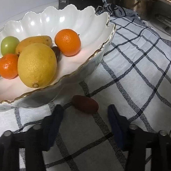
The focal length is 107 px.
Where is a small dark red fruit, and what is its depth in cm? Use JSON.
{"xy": [85, 103], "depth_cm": 12.0}
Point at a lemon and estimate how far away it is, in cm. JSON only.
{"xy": [36, 64], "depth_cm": 11.0}
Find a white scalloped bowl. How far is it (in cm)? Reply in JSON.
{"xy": [68, 19], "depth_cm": 23.3}
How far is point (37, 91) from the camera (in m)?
0.07
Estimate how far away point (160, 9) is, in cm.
31.7
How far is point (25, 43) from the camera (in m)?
0.16
